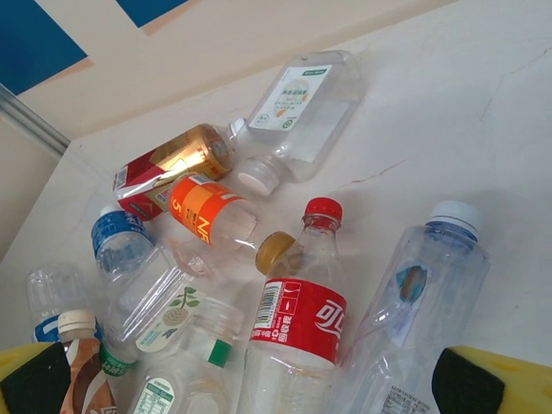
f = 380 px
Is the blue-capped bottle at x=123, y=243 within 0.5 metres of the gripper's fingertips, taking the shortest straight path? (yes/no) Yes
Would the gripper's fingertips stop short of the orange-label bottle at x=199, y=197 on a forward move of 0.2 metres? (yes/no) Yes
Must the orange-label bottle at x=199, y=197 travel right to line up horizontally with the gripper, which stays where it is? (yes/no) Yes
